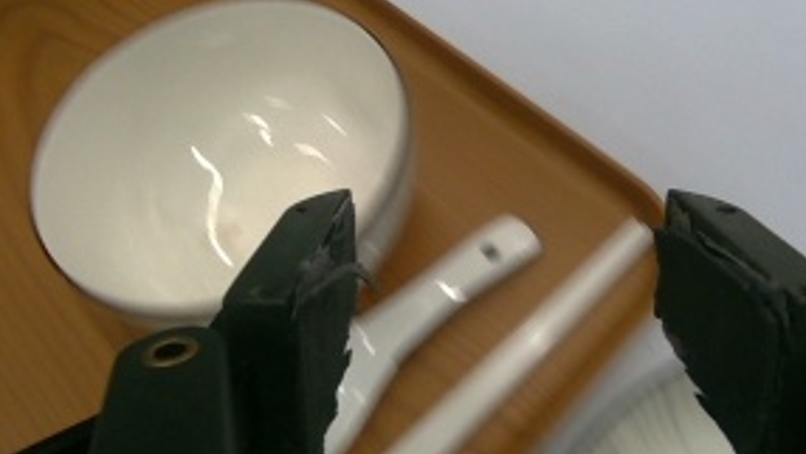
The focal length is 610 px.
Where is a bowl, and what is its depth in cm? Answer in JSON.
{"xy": [235, 114], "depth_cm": 21.9}
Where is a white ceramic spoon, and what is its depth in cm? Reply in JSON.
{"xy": [500, 249], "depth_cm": 21.6}
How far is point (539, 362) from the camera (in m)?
0.205
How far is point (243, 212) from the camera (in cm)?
21.7
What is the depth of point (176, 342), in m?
0.069
